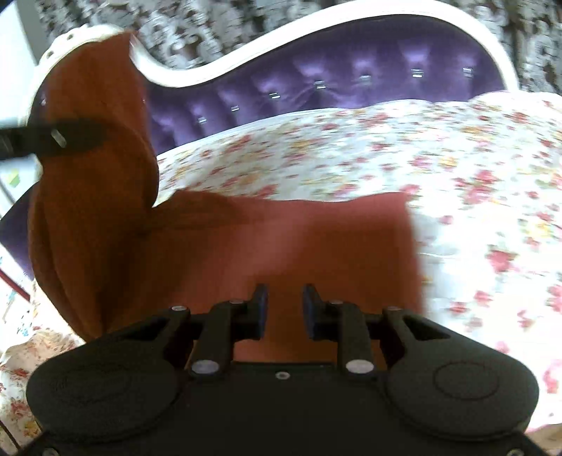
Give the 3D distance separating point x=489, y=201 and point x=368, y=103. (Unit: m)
0.331 meters
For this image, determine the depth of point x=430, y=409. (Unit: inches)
1.5 inches
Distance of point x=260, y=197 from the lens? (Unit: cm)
32.4 centimeters
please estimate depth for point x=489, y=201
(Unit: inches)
7.7 inches
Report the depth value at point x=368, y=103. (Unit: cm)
44.3 centimeters
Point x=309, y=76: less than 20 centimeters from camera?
No
